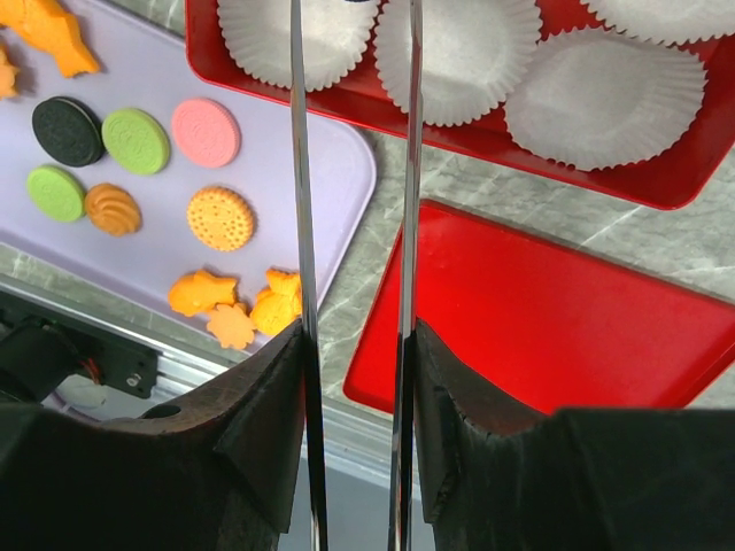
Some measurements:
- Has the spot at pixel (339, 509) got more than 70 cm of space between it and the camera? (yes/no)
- no
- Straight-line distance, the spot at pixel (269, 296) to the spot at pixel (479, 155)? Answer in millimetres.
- My estimate is 198 mm.
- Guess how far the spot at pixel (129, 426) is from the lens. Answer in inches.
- Roughly 2.4 in.
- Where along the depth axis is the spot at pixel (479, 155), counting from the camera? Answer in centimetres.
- I'd estimate 21.6 cm.
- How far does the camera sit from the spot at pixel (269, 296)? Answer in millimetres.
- The spot at pixel (269, 296) sits about 345 mm away.
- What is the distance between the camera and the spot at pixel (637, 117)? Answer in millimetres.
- Approximately 233 mm.
